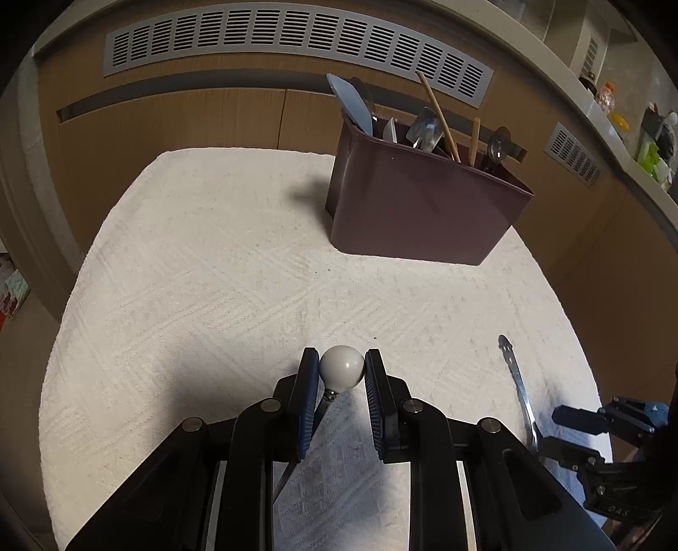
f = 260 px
Not the pixel distance, the real one: how far is the spot at pixel (279, 358) from the spot at pixel (506, 197)?
A: 88.7 cm B: 44.6 cm C: 22.4 cm
C

i need the depth for the spot at pixel (360, 251)
A: 11.8 cm B: 6.2 cm C: 3.3 cm D: 22.4 cm
D

quick q: the spot at pixel (348, 177) under 10 cm from the cam?
A: No B: Yes
A

whether the spot at pixel (279, 358) is farther from the viewer than the spot at pixel (463, 236)
A: No B: Yes
A

Could you estimate how far the spot at pixel (493, 141) is from the camera?
A: 92.5 cm B: 21.7 cm C: 44.8 cm
B

How far does the spot at pixel (299, 153) lie from the point of view of this shot?
A: 16.4 cm B: 33.8 cm
B

How far is the spot at pixel (506, 197) from where the picture was taken?
A: 2.2 cm B: 18.6 cm C: 4.4 cm D: 9.1 cm
B

